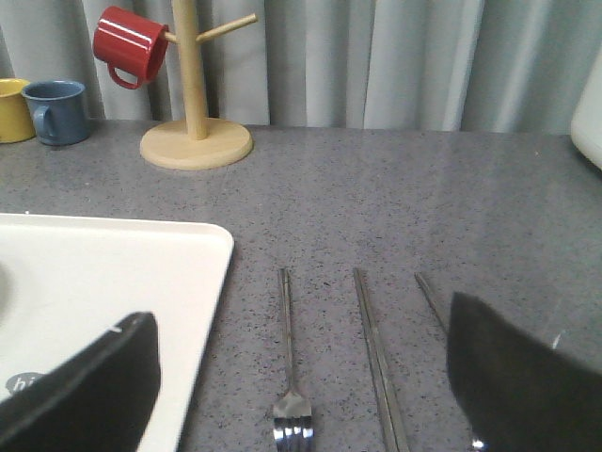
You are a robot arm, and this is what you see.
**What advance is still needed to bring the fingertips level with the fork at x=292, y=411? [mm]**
132 mm

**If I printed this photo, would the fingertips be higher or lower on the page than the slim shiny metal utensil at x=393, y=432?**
higher

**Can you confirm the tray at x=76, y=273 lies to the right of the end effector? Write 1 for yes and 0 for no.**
0

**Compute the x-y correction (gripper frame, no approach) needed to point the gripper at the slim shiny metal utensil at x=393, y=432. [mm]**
right: 55 mm, down: 158 mm

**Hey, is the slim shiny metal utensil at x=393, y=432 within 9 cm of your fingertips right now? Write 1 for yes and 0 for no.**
0

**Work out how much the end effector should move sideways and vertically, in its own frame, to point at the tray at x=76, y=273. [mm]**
left: 196 mm, down: 118 mm

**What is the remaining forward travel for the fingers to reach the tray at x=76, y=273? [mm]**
260 mm

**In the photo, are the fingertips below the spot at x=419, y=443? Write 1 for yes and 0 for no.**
0

